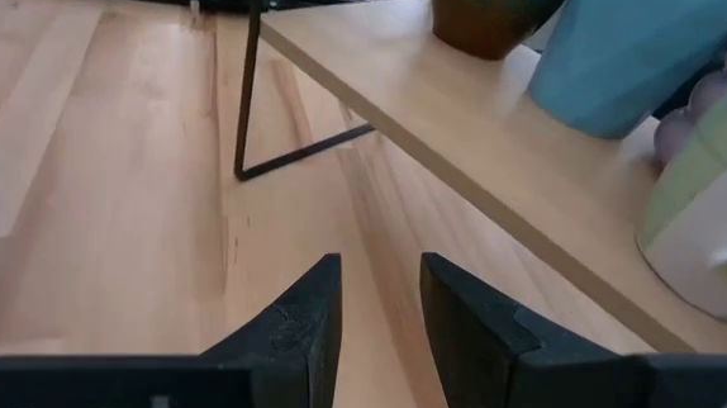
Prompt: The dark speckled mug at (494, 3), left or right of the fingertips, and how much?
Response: 83 mm right

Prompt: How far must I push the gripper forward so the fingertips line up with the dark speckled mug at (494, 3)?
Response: Around 192 mm

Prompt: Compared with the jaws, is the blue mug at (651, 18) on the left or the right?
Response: Right

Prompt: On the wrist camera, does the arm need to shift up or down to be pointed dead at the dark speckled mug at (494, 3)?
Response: Up

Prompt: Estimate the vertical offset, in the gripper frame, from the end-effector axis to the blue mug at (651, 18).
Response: 69 mm up

